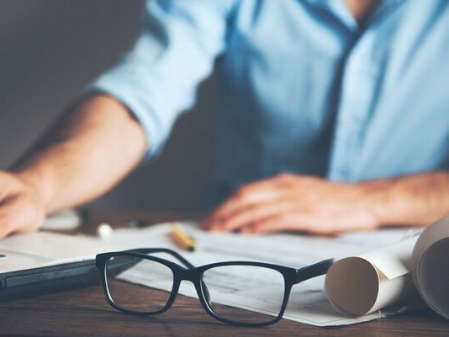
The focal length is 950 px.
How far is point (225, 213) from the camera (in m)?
0.977
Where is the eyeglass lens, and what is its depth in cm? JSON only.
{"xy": [245, 292], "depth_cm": 65.8}
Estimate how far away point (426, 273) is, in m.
0.593
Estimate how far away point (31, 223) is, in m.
0.792
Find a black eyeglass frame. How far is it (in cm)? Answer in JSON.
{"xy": [198, 281], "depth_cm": 61.3}
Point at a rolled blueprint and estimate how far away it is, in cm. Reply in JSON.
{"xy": [371, 279], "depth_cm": 60.5}
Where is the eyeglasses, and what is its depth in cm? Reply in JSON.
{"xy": [203, 283], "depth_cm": 62.0}
